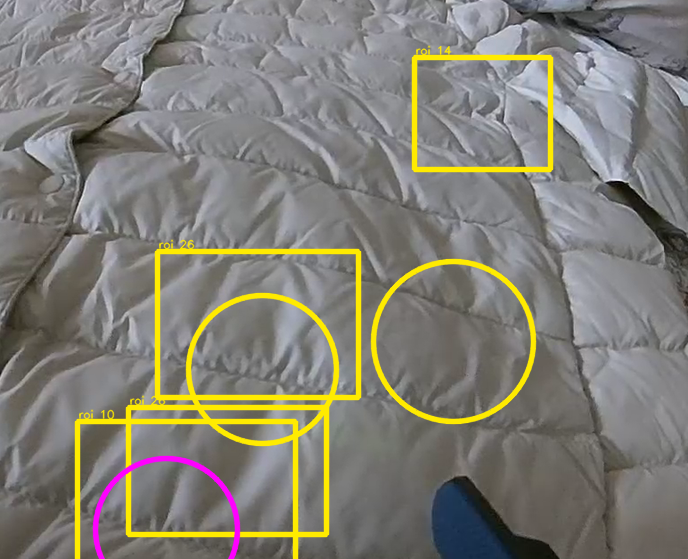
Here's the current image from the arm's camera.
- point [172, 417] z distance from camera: 14.3cm
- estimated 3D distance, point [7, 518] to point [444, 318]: 15.1cm
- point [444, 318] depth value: 18.9cm
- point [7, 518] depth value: 11.3cm
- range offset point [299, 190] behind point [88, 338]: 6.0cm
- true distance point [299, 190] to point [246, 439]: 10.4cm
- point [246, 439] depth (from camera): 14.4cm
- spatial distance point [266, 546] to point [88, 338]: 8.2cm
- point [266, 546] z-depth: 12.7cm
